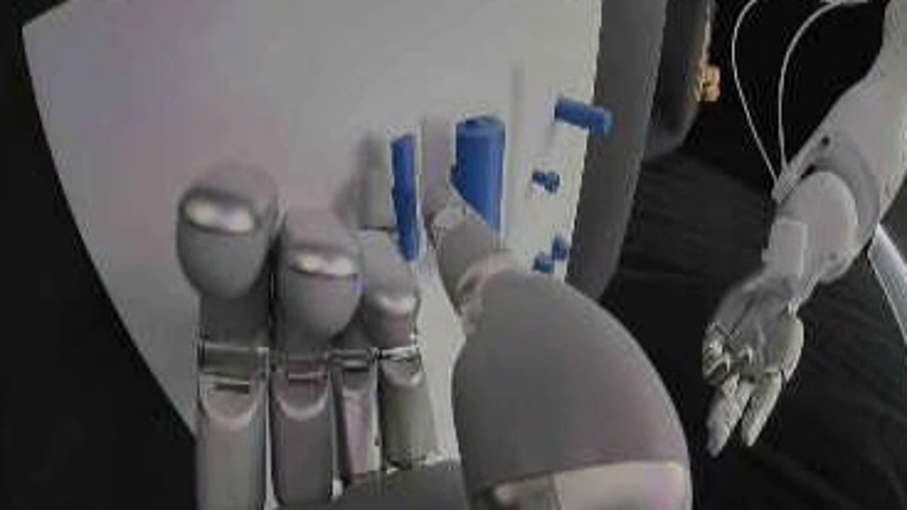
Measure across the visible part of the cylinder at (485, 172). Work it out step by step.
Actual size ~ 2.5 cm
Edge pixels: (454, 171), (503, 174)
Size in pixels = sqrt((503 - 454)**2 + (174 - 171)**2) = 49 px
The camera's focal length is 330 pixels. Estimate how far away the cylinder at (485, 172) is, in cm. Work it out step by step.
Distance from the camera = focal length * actual size / size in pixels = 330 * 2.5 / 49 = 16.8 cm
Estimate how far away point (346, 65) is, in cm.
11.8
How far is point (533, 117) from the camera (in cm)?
22.3
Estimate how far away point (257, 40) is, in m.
0.091
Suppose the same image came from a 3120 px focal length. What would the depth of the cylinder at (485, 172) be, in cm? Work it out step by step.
Distance from the camera = focal length * actual size / size in pixels = 3120 * 2.5 / 49 = 159.2 cm
